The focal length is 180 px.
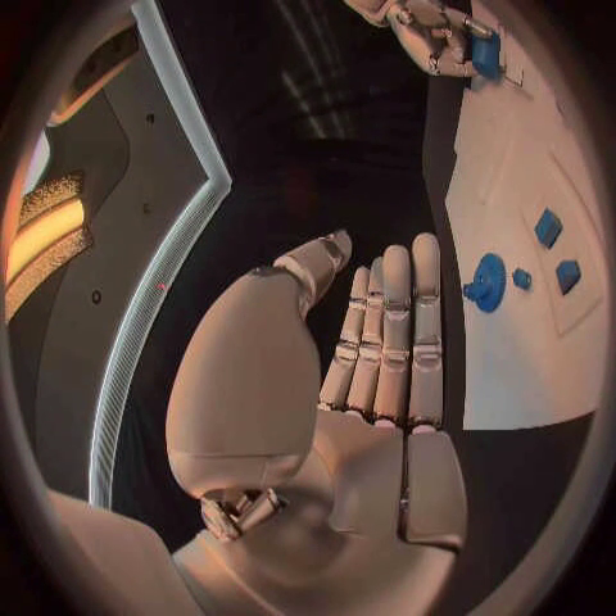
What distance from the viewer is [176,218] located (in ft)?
3.99

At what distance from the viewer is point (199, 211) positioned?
1331 millimetres

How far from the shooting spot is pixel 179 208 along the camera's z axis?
1.22 meters

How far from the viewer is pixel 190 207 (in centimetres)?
128.1

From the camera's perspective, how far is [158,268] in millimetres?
1062

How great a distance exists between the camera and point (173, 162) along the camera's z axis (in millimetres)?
1064

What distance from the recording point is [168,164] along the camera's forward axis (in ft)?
3.38

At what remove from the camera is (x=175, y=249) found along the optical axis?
3.845 feet

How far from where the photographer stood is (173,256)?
116.3cm
